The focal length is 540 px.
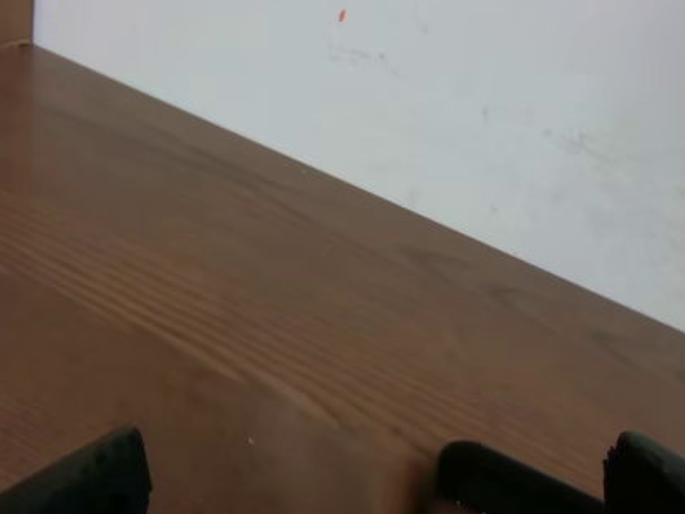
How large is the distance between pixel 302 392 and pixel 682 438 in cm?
31.6

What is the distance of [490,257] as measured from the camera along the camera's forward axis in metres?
0.576

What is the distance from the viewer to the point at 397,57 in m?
0.535

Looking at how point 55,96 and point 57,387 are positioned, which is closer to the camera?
point 57,387

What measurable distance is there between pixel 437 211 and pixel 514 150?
106mm

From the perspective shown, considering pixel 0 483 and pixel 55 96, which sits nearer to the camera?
pixel 0 483

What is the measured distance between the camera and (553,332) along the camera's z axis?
0.487 metres

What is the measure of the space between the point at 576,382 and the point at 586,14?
0.328 metres

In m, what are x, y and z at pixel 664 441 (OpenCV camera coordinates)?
(0.252, 0.145, 0.400)

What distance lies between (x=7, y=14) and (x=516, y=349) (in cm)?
62.4

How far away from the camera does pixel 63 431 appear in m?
0.265

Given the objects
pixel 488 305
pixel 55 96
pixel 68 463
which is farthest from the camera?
pixel 55 96

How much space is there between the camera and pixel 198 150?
0.565m

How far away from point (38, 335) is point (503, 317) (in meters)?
0.360

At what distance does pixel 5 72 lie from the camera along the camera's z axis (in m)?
0.576

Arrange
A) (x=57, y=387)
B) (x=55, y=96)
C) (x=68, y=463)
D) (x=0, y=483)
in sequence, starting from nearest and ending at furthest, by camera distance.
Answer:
(x=68, y=463) < (x=0, y=483) < (x=57, y=387) < (x=55, y=96)

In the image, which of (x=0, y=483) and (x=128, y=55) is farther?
(x=128, y=55)

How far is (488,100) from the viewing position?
20.87 inches

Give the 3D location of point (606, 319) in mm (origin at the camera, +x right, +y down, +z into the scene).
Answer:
(277, 65, 545)

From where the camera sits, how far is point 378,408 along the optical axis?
13.37 inches

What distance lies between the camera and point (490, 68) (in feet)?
1.698

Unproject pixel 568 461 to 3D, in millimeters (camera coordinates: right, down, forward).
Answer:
(152, 138, 350)

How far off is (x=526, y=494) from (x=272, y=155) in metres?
0.449
